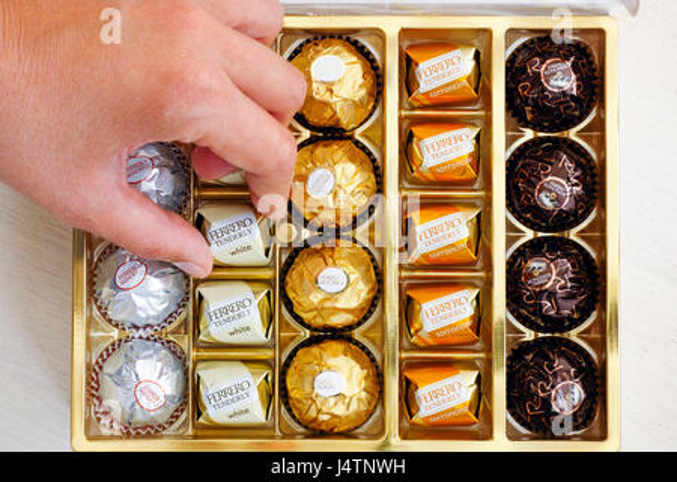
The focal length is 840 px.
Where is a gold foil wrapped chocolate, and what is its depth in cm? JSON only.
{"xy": [331, 386], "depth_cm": 28.0}
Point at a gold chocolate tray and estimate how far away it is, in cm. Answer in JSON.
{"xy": [400, 273], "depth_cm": 29.4}
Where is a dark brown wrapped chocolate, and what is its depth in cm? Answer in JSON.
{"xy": [552, 386], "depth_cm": 28.3}
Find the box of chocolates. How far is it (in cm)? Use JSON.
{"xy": [384, 259], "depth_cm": 28.8}
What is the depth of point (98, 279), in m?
0.28
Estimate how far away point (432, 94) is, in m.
0.29
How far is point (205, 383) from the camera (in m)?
0.28
